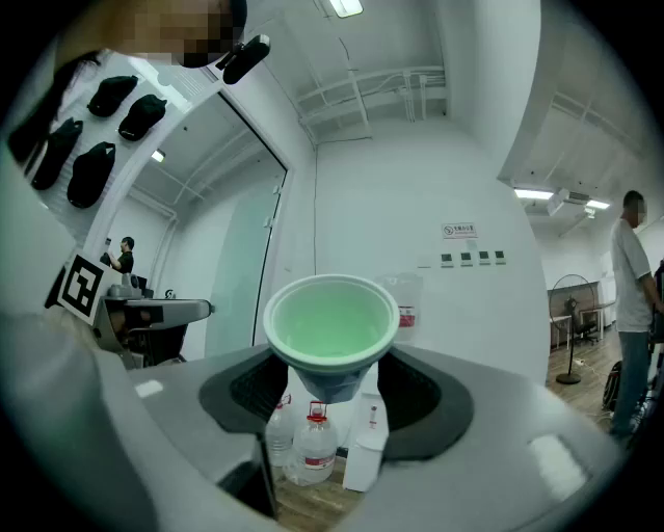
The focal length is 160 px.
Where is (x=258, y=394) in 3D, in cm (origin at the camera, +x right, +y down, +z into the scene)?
(-4.3, 7.5, 7.2)

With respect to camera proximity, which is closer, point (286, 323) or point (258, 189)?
point (286, 323)

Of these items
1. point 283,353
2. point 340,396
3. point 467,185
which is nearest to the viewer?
point 283,353

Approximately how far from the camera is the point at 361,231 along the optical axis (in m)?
1.254

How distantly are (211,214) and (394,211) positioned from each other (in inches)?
119.51

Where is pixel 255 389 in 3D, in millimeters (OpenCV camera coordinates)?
(-43, 69, 70)

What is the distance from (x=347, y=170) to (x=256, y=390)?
6.055 ft

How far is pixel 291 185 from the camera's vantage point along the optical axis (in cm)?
140.2

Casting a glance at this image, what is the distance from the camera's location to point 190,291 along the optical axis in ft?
6.366

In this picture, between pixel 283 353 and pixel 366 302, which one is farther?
pixel 366 302

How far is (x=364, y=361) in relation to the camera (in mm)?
70

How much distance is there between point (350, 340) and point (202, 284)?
2.536 metres

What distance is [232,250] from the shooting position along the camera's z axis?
4.999ft

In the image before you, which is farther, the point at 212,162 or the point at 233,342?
the point at 212,162

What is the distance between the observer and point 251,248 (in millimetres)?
1250

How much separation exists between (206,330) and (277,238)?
1321mm

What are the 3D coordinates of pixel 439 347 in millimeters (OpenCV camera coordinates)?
(676, 518, 821)

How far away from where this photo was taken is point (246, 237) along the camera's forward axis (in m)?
1.390

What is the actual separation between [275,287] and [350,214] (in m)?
0.875

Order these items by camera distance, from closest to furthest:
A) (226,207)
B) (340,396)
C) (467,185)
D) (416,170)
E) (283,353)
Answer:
(283,353) → (340,396) → (467,185) → (416,170) → (226,207)

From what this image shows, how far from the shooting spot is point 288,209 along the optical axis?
1.346 metres

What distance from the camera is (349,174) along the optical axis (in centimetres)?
151.3

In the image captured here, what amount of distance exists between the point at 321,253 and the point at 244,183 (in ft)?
7.014
